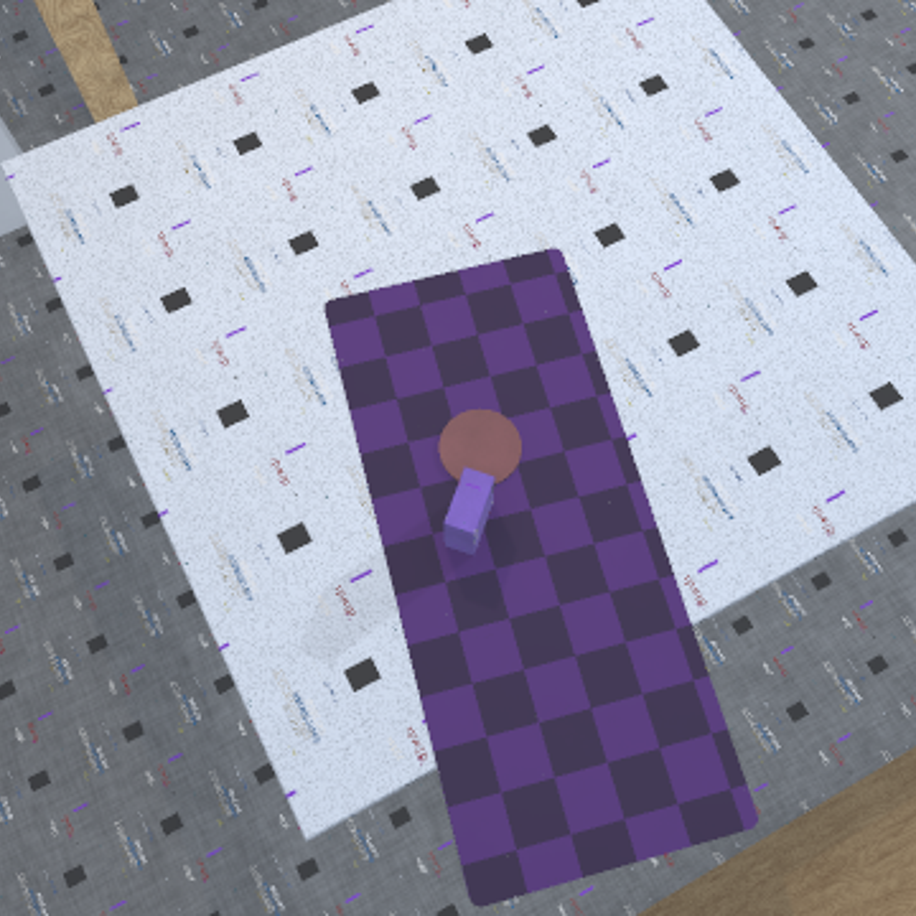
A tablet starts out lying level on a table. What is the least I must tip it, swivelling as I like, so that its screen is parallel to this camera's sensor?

21°

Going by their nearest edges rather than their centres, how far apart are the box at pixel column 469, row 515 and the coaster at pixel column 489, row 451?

9 mm

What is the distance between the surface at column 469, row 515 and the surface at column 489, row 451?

129 mm

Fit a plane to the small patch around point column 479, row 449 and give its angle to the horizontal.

0°

